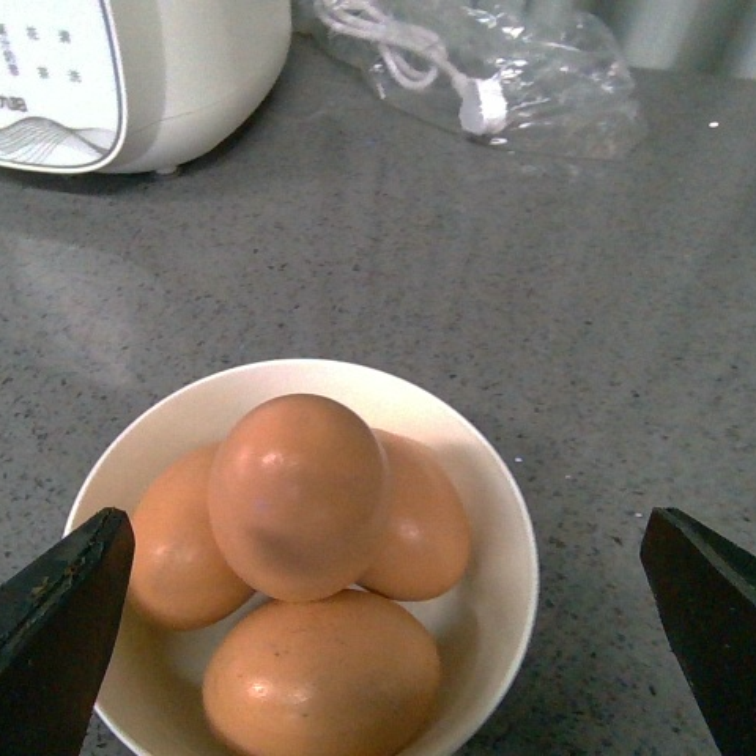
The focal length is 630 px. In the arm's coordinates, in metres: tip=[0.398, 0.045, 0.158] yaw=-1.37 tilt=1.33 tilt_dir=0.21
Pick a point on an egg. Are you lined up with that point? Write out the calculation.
Egg: pixel (333, 676)
Spot straight below the gripper: (363, 664)
Error right in the image ≈ -0.007 m
Error up in the image ≈ -0.003 m
Image right, in the arm's axes = (cos(yaw), sin(yaw)) = (cos(-1.37), sin(-1.37)) = (0.199, -0.980)
Image up, in the arm's axes = (-sin(yaw), cos(yaw)) = (0.980, 0.199)
Move = error right · image right + error up · image up = -0.007 · (0.199, -0.980) + (-0.003) · (0.980, 0.199) = (-0.004, 0.006) m
Target = tip + move = (0.398, 0.045) + (-0.004, 0.006) = (0.394, 0.051) m
Distance to move = √((-0.004)² + 0.006²) = 0.007 m
Lined up (within 0.02 m)? 0.007 < 0.02, so yes
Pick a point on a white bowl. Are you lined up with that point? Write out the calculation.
White bowl: pixel (133, 701)
Spot straight below the gripper: (363, 664)
Error right in the image ≈ -0.050 m
Error up in the image ≈ -0.007 m
Image right, in the arm's axes = (cos(yaw), sin(yaw)) = (cos(-1.37), sin(-1.37)) = (0.199, -0.980)
Image up, in the arm's axes = (-sin(yaw), cos(yaw)) = (0.980, 0.199)
Move = error right · image right + error up · image up = -0.050 · (0.199, -0.980) + (-0.007) · (0.980, 0.199) = (-0.017, 0.048) m
Target = tip + move = (0.398, 0.045) + (-0.017, 0.048) = (0.381, 0.093) m
Distance to move = √((-0.017)² + 0.048²) = 0.051 m
Lined up (within 0.02 m)? 0.051 ≥ 0.02, so no
